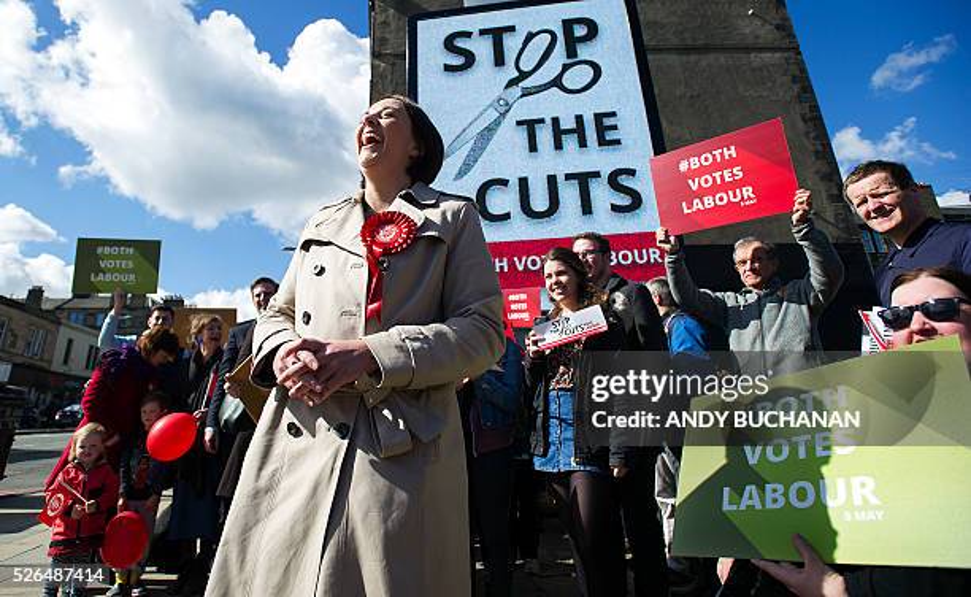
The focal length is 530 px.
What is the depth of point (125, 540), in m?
2.986
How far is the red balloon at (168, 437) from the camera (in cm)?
246.5
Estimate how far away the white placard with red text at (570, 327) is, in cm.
270.7
